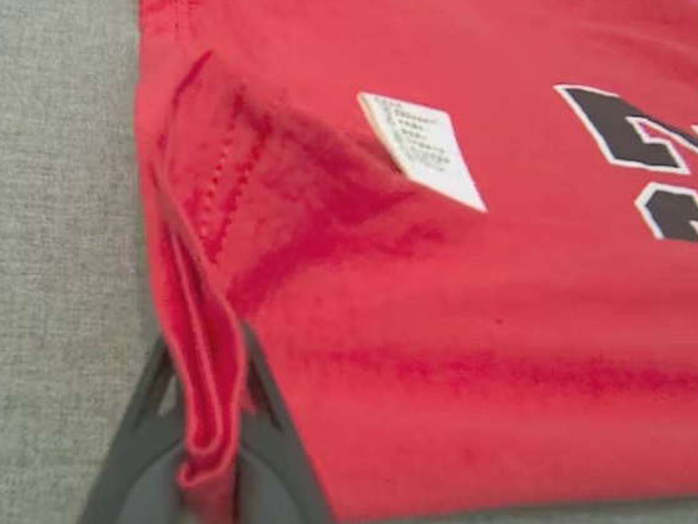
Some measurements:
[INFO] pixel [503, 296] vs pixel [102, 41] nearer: pixel [503, 296]
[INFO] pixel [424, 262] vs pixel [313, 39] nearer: pixel [424, 262]
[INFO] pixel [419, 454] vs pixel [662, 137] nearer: pixel [419, 454]
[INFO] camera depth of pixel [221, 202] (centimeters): 14.9
